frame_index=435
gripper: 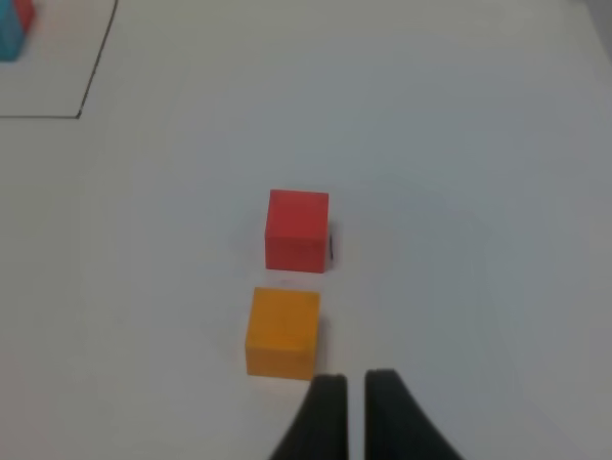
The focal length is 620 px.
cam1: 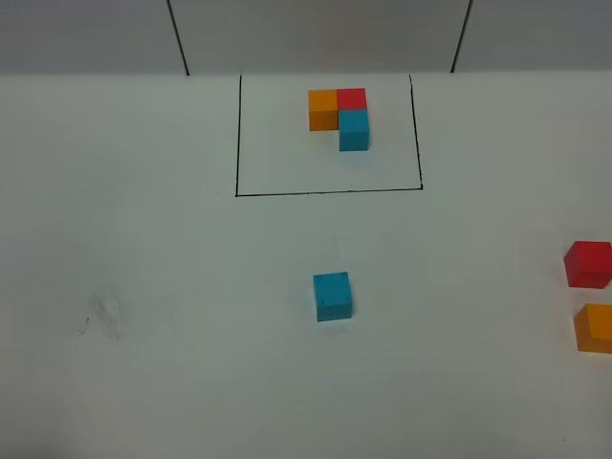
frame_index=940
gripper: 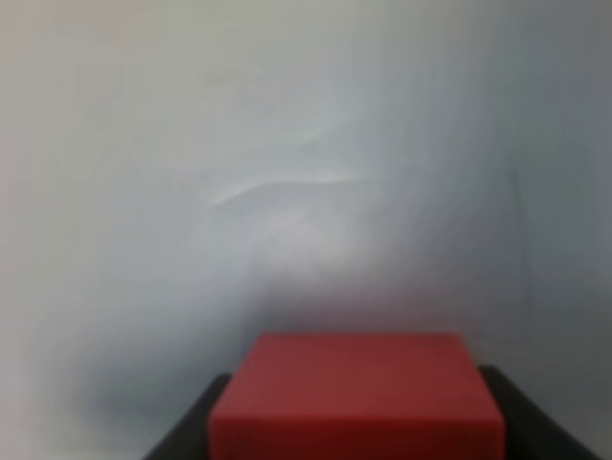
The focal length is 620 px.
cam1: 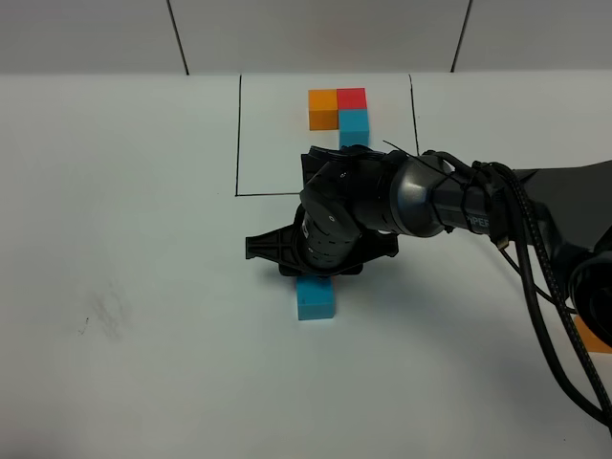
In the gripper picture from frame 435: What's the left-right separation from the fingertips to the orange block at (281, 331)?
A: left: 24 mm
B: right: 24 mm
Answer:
A
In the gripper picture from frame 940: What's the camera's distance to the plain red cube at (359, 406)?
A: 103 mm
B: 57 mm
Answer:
A
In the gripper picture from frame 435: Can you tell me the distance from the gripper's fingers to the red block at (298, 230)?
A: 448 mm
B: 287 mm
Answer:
B
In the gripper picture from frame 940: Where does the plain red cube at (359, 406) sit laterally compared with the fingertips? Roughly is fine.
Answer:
right: 2 mm
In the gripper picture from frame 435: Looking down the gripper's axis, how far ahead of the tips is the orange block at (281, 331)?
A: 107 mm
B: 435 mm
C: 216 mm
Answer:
C
